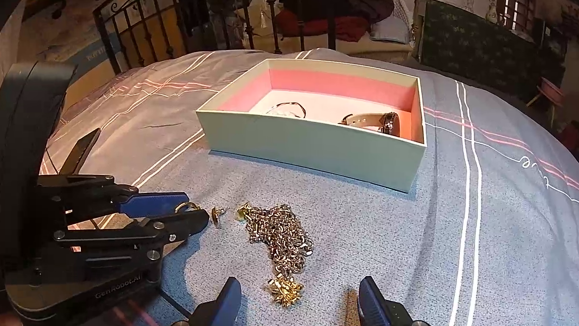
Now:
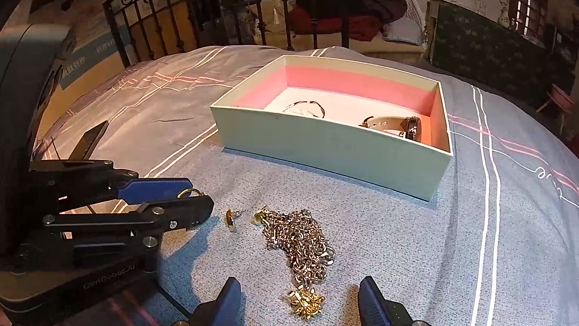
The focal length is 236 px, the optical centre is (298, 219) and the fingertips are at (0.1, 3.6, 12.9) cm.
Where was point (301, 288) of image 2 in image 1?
[281, 276]
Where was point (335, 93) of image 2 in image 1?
[318, 94]
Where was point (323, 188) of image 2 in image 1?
[302, 184]
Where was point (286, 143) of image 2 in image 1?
[268, 143]
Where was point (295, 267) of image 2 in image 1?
[276, 258]
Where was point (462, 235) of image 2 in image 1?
[442, 224]
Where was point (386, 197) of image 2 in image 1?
[364, 190]
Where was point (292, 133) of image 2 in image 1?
[275, 134]
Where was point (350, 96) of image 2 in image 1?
[332, 95]
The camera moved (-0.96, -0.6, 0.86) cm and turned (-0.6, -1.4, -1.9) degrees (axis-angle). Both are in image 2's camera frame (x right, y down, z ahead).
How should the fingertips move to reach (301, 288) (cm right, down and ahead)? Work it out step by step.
Match in image 1: (281, 276)
Lens distortion: too large to triangulate
Depth by eye ≈ 13.3 cm
Right of the camera = (x − centre x) × depth / focal length = (301 − 298) × 13.3 / 236 = 0.2 cm
Down from the camera = (y − centre y) × depth / focal length = (288 − 219) × 13.3 / 236 = 3.9 cm
From the fingertips = (right, down, depth) − fingertips = (0.2, 3.9, 13.3) − (0.1, 3.6, 12.9) = (0.1, 0.3, 0.4) cm
Would closing now pinch that exact spot? yes
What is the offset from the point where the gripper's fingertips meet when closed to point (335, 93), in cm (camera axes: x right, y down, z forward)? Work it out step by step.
Match in image 1: (318, 94)
Lens distortion: too large to triangulate
Depth by eye ≈ 27.2 cm
Right of the camera ≈ 4.8 cm
Down from the camera ≈ -16.2 cm
From the fingertips = (right, down, depth) − fingertips = (4.8, -16.2, 27.2) − (0.1, 3.6, 12.9) = (4.7, -19.8, 14.3) cm
Would closing now pinch that exact spot? no
